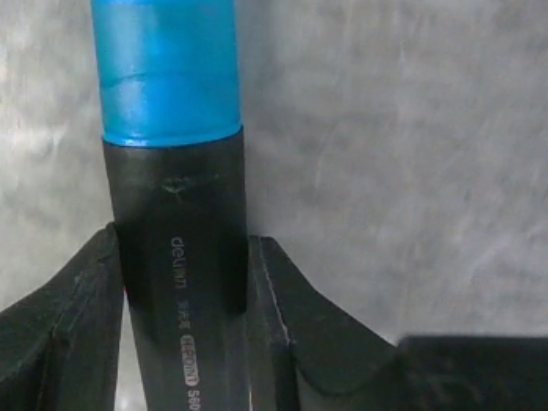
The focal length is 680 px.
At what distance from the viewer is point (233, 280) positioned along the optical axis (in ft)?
0.467

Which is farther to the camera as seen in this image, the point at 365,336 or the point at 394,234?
the point at 394,234

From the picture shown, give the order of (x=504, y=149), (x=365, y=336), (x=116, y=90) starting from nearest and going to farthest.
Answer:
(x=365, y=336)
(x=116, y=90)
(x=504, y=149)

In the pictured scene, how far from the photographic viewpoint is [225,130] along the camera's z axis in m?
0.128

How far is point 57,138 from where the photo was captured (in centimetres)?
14.4

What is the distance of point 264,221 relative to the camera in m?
0.152

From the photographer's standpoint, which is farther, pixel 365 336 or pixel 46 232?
pixel 46 232

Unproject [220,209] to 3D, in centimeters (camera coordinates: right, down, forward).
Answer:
(-1.1, 0.1, 13.3)

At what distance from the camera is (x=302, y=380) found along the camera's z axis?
71mm

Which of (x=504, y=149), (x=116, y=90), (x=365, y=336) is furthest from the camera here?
(x=504, y=149)

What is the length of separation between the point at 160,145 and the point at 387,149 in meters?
0.048

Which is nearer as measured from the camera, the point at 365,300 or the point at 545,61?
the point at 545,61

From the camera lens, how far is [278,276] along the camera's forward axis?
4.45 inches

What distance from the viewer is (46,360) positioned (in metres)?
0.079

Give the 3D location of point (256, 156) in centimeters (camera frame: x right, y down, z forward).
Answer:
(-0.4, -1.1, 14.5)

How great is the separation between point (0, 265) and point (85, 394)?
79 millimetres

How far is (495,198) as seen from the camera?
148 mm

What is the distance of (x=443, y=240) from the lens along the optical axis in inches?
6.01

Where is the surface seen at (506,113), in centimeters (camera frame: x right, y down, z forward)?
(4.6, -1.9, 14.0)

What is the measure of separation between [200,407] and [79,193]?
0.179 feet

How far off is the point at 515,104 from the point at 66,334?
0.098 meters

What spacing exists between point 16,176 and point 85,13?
0.041 metres

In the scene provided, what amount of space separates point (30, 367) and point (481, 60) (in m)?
0.102
